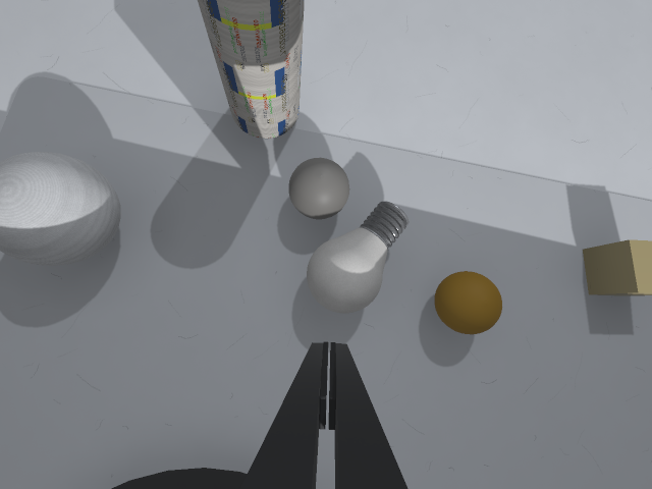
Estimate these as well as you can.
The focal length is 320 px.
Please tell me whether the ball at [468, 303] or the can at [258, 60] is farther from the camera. The ball.
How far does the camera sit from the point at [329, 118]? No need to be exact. 262 millimeters.
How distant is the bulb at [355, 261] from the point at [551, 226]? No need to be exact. 186 millimeters.
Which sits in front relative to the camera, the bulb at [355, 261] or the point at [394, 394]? The bulb at [355, 261].
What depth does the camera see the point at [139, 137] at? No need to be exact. 239 millimeters.
